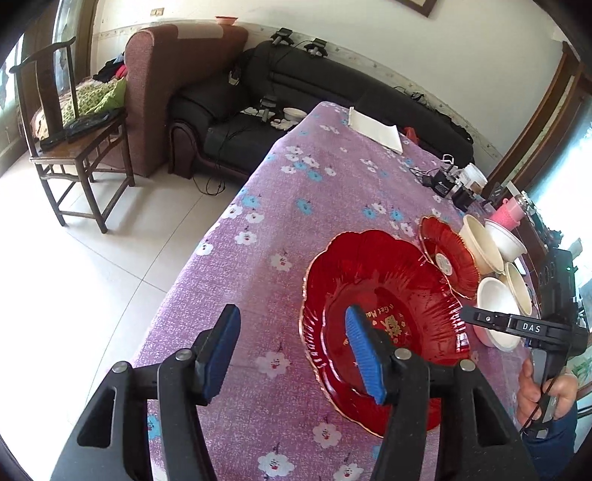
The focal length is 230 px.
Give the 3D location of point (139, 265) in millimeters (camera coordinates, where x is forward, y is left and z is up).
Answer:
(890, 729, -112)

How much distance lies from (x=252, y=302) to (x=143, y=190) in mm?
1348

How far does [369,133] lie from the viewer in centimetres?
58.6

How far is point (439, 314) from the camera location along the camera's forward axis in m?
0.221

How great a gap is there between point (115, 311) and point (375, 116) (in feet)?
5.983

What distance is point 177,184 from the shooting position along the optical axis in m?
1.250

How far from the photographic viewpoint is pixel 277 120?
1224mm

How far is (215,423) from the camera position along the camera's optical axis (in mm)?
114

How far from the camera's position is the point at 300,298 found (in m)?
0.206

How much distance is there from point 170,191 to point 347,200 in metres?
1.214

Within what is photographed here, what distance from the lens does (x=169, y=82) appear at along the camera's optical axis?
0.853m

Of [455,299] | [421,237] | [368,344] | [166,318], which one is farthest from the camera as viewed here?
[421,237]

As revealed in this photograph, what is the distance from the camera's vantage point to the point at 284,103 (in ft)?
4.225

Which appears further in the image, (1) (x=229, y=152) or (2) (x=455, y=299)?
(1) (x=229, y=152)

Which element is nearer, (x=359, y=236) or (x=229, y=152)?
(x=359, y=236)

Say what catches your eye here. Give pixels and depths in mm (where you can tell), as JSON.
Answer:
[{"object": "pink cup", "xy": [506, 215]}, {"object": "folded white sheet", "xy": [374, 131], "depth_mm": 606}, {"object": "round sticker", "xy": [443, 264], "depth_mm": 333}, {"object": "purple flowered tablecloth", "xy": [295, 191], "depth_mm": 292}, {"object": "wooden chair", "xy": [70, 146]}]

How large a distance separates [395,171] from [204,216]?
99.5 centimetres

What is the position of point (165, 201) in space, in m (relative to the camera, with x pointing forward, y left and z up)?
(1.147, 0.738, 0.228)
